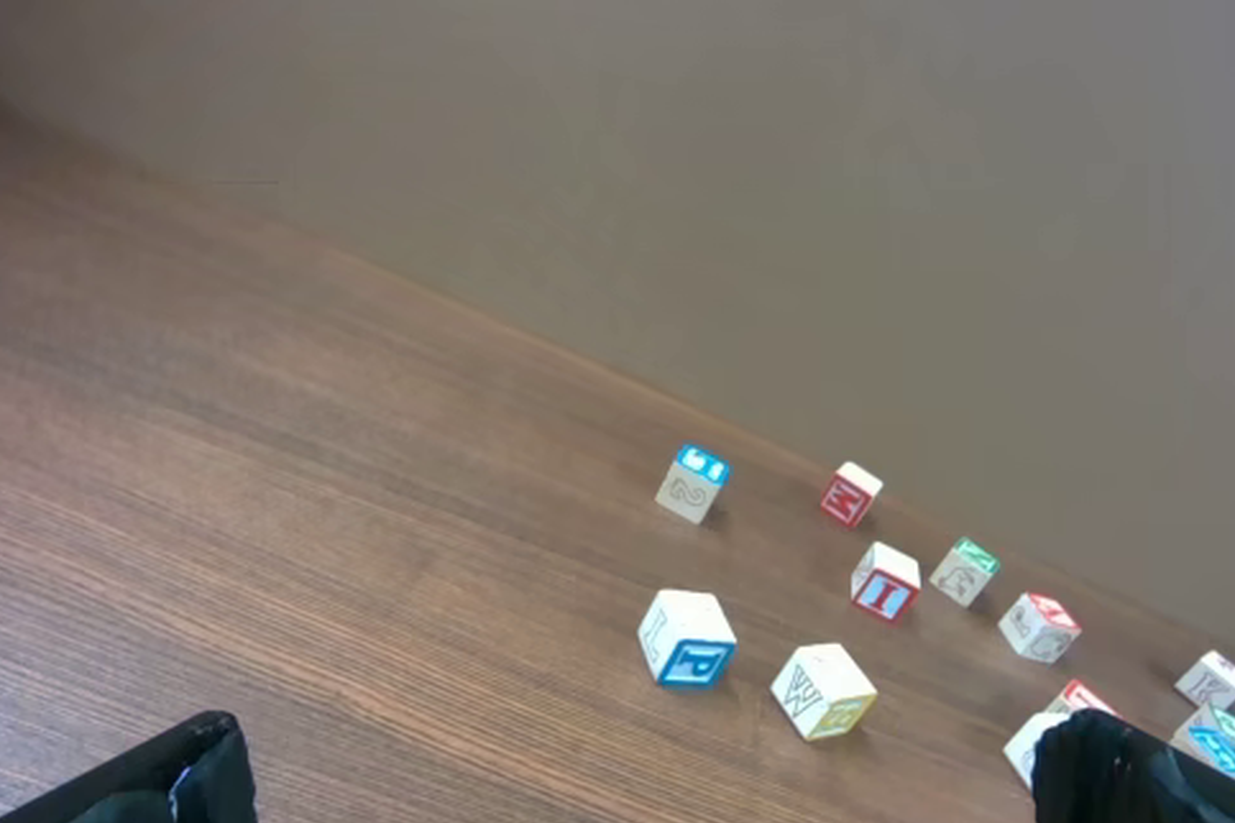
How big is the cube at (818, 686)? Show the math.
Physical size: about 4.4 cm
Endpoints: (793, 656), (851, 727)
Size in pixels = sqrt((851 - 793)^2 + (727 - 656)^2) = 92 px
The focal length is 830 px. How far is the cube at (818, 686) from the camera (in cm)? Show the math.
Distance from the camera = focal length * physical size / size in pixels = 830 * 4.4 / 92 = 39.7 cm
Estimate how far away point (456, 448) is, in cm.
45.7
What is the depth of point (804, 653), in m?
0.380
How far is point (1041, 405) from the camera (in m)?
0.602
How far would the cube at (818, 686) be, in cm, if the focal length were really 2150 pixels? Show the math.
Distance from the camera = focal length * physical size / size in pixels = 2150 * 4.4 / 92 = 102.8 cm
